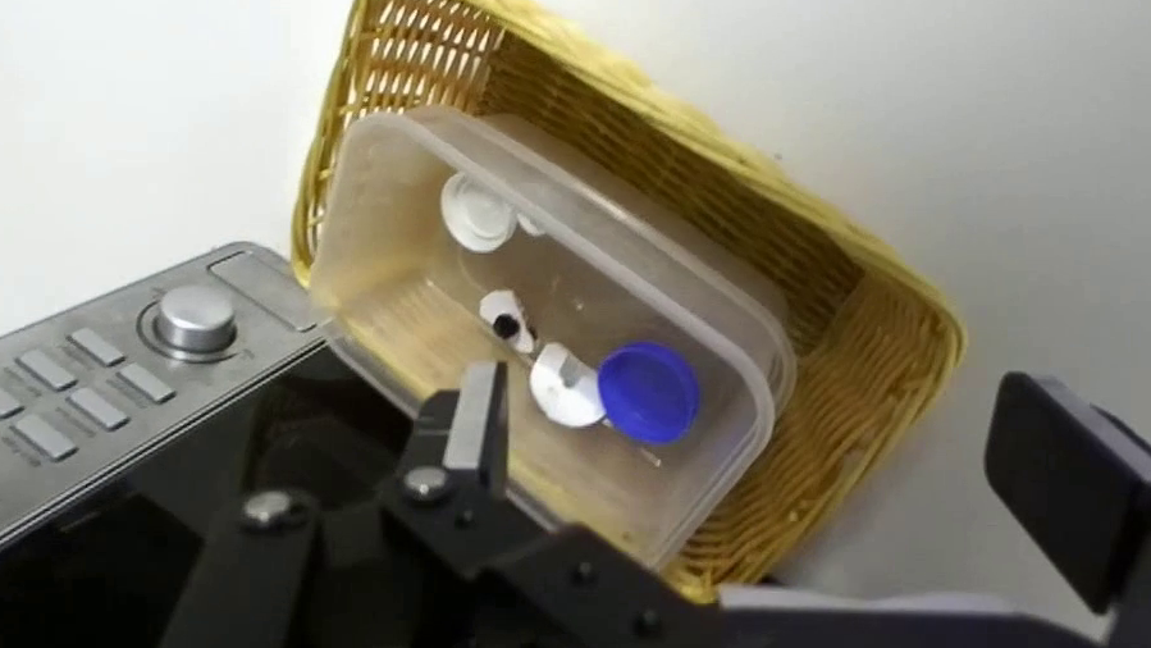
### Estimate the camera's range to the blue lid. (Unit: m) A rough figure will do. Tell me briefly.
It's roughly 0.34 meters from the lens.

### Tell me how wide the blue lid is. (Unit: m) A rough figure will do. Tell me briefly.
About 0.04 meters across.

